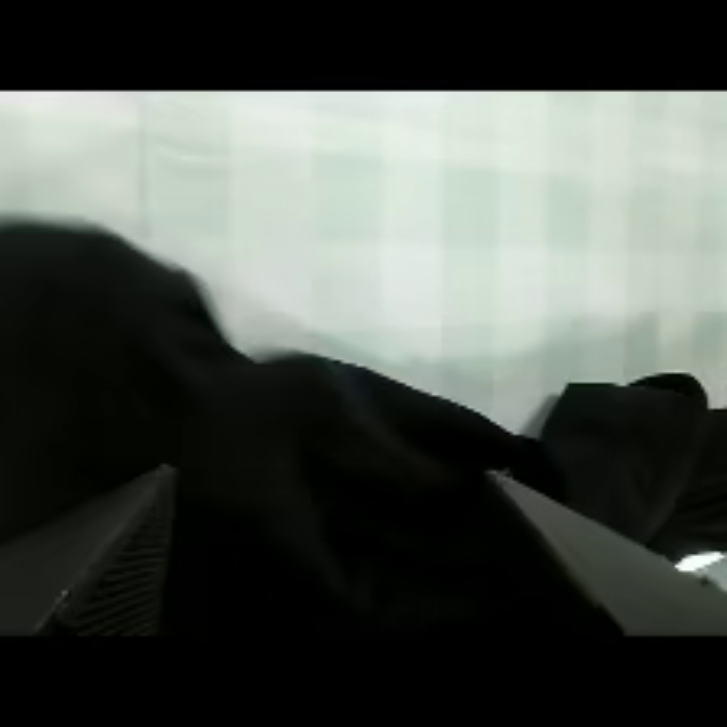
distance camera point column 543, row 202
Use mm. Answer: about 417 mm
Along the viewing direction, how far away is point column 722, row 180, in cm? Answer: about 52.0 cm
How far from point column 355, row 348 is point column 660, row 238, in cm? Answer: about 24.5 cm
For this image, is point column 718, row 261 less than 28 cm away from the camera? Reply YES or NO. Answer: NO
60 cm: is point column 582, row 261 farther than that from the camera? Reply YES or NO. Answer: NO
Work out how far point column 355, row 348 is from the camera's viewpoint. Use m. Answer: about 0.351 m
